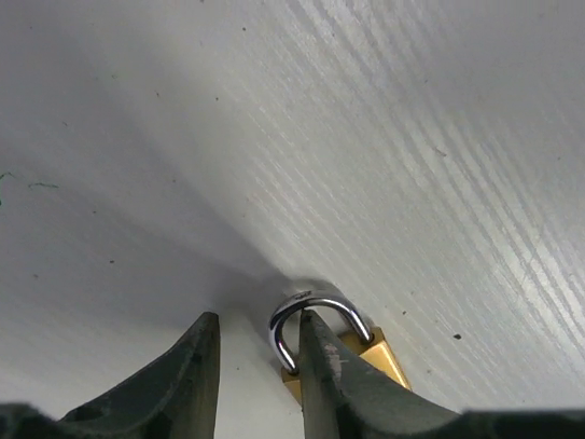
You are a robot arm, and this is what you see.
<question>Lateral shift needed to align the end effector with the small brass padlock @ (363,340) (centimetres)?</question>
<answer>3.5 to the right</answer>
